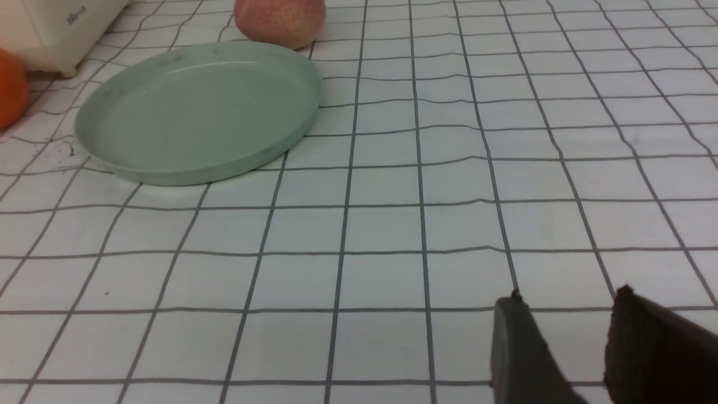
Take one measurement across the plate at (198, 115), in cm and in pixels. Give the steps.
True size ≈ 18.1 cm
Opposite edges: (76, 133), (320, 94)
Size in pixels = √((320 - 76)² + (133 - 94)²) = 247 px
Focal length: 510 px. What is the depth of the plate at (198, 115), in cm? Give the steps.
Depth = focal length · true size / size in pixels = 510 · 18.1 / 247 = 37.4 cm
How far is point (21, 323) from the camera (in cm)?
27.3
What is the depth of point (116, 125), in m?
0.400
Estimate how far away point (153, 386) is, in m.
0.242
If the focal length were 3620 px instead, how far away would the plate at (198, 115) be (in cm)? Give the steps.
Depth = focal length · true size / size in pixels = 3620 · 18.1 / 247 = 265.3 cm
